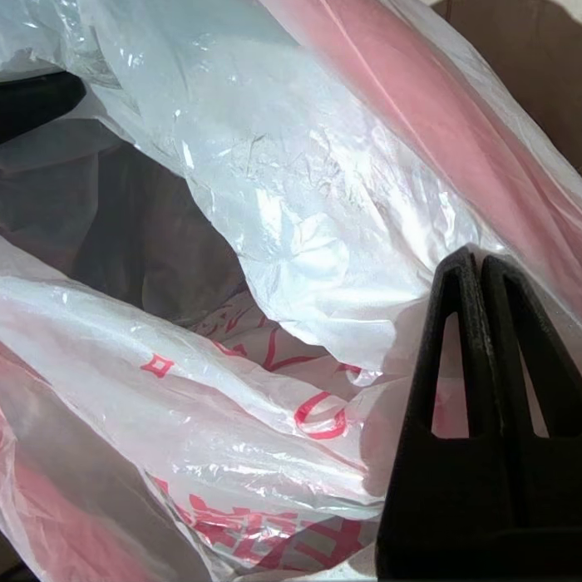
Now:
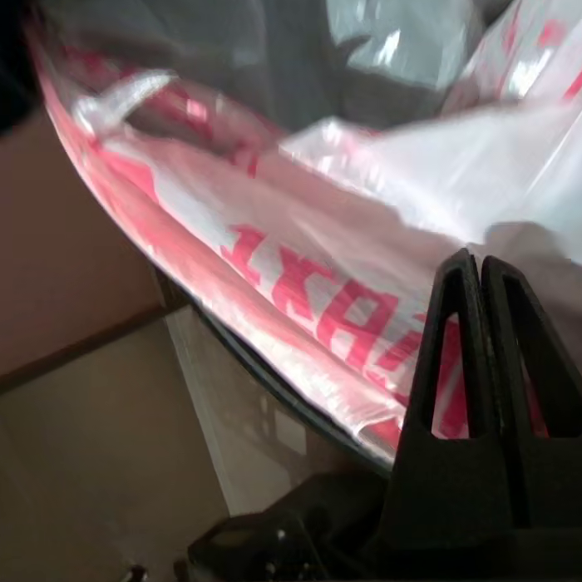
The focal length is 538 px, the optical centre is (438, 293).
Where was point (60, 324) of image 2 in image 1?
out of view
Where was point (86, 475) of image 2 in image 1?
out of view
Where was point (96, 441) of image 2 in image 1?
out of view
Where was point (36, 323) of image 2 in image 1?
out of view
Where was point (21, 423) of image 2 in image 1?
out of view
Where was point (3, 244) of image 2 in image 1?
out of view
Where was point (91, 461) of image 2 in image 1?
out of view
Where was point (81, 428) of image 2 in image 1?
out of view
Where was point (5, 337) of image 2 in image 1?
out of view
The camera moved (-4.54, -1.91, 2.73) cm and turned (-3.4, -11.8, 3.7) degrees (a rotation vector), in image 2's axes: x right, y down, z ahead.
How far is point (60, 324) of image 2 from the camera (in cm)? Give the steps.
Match in image 1: out of view, so can't triangulate
Depth: about 70.5 cm
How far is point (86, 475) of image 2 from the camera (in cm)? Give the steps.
Match in image 1: out of view, so can't triangulate
Depth: about 84.4 cm
